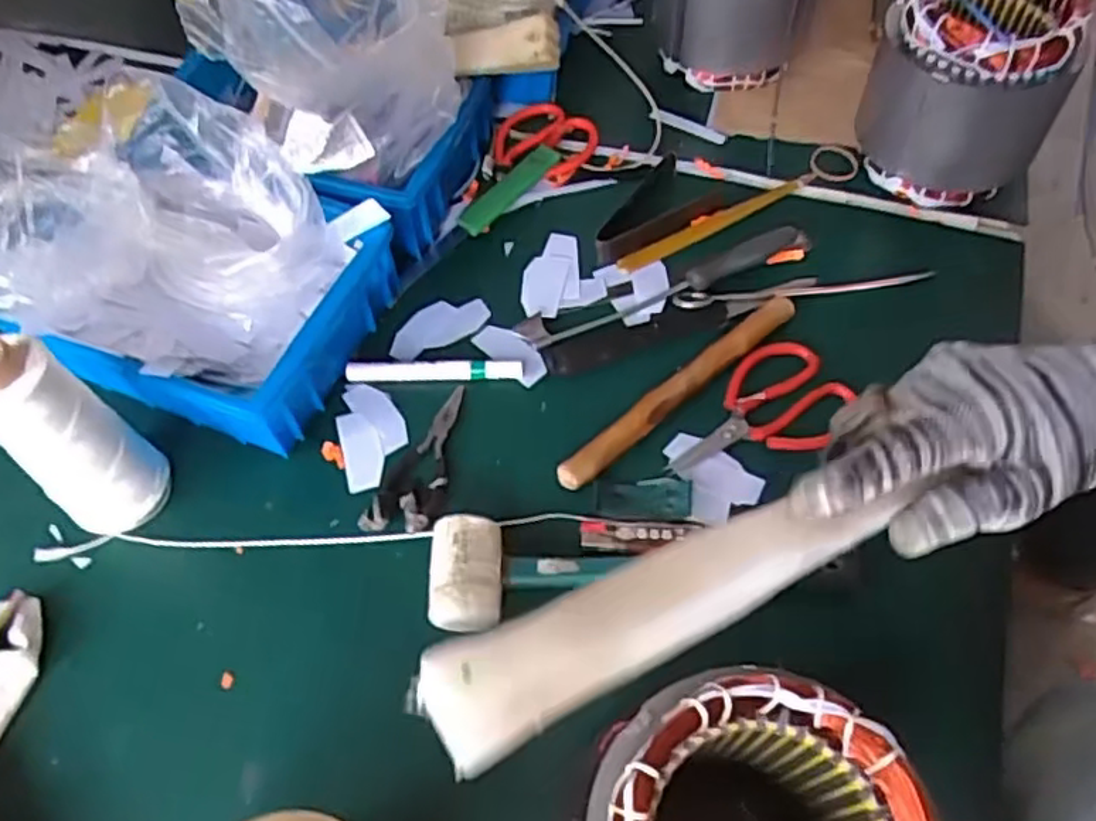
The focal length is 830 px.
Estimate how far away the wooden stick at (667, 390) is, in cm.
65.3
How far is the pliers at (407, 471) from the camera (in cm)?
63.4
